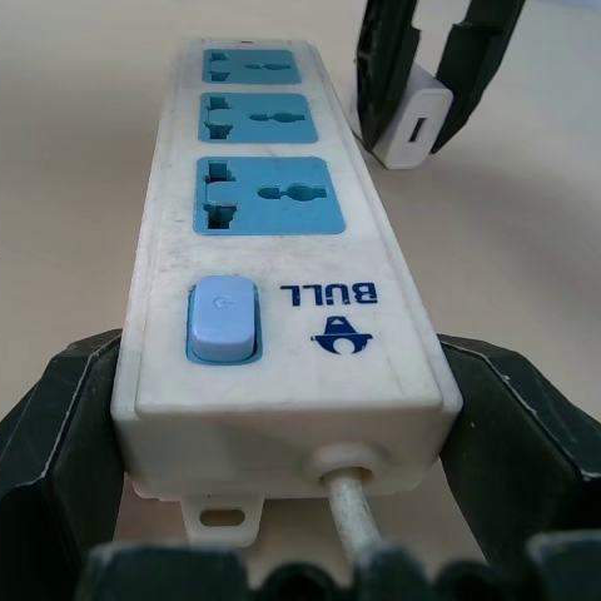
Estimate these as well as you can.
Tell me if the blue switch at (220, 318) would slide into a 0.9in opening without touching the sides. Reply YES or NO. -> YES
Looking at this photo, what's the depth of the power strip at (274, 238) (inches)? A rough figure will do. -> 4in
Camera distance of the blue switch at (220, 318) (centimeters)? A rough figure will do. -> 8cm
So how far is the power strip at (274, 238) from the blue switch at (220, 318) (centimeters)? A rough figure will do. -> 3cm
